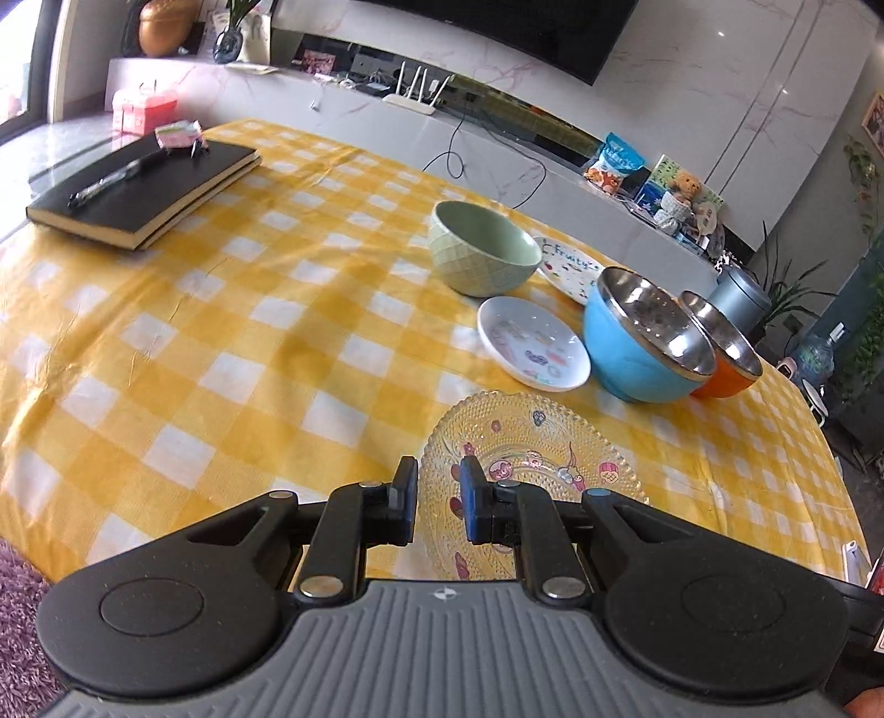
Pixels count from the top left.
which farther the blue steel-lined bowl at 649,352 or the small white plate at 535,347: small white plate
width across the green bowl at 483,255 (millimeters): 85
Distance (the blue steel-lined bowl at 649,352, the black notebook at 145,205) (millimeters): 387
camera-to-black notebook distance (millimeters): 234
